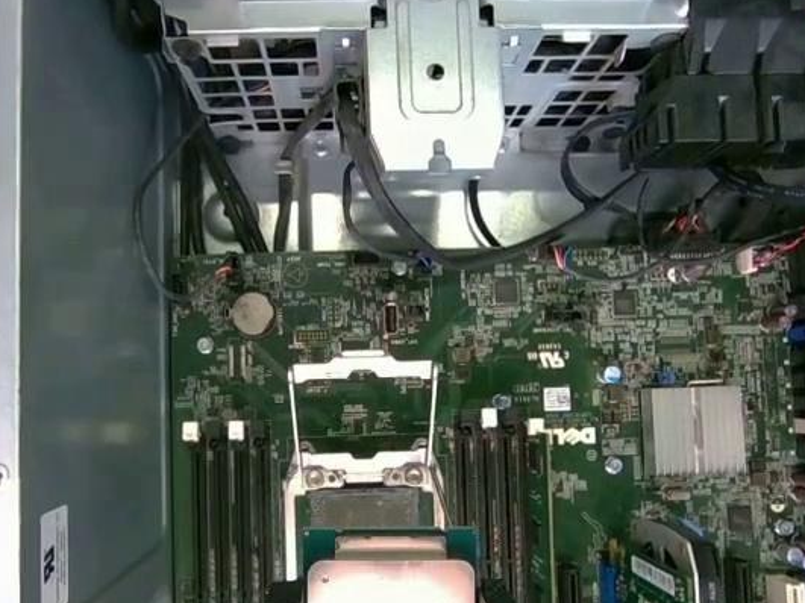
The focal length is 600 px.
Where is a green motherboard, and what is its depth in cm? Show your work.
Pixel: (557, 391)
Endpoints: (173, 460), (788, 480)
Apparent span = √((788 - 173)² + (480 - 460)²) = 615 px
True span ≈ 29.7 cm
Depth = focal length · true span / apparent span = 600 · 29.7 / 615 = 29.0 cm
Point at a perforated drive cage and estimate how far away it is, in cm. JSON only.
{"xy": [259, 82], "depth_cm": 25.3}
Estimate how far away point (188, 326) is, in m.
0.29
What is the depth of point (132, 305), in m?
0.24
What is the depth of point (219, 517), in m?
0.28
